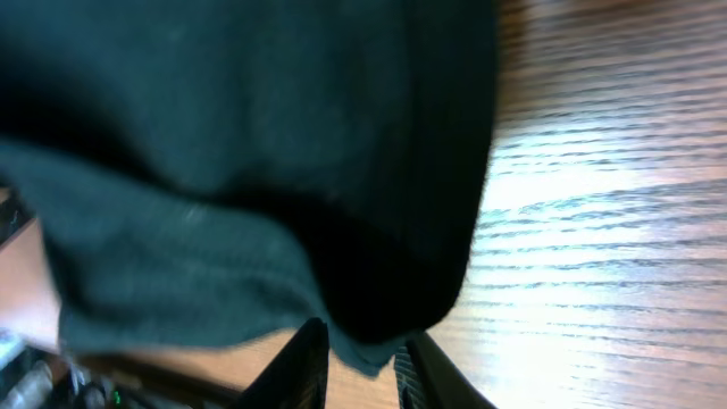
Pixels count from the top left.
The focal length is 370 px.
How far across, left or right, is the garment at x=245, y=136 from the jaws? Left by 4.1 cm.
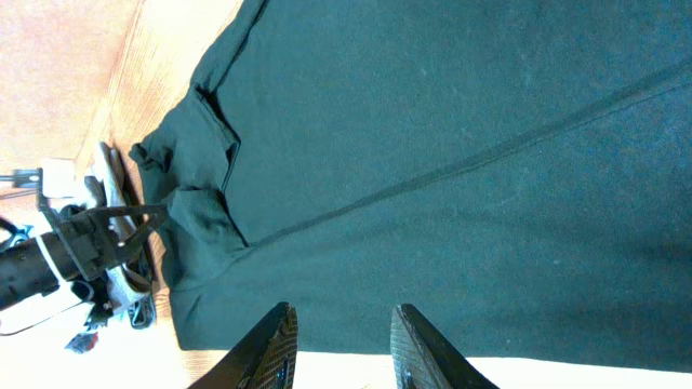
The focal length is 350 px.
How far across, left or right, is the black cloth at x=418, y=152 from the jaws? Right by 5.1 cm.
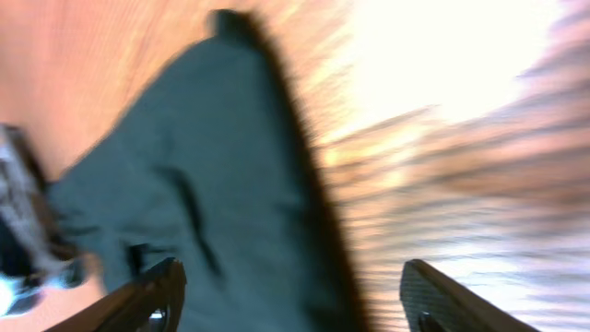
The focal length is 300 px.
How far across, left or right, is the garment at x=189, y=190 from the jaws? Left by 7.5 cm.
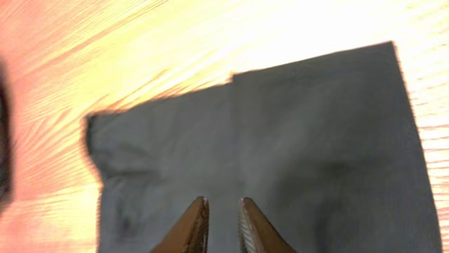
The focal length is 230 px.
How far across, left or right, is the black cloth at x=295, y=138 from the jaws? Right by 6.9 cm.
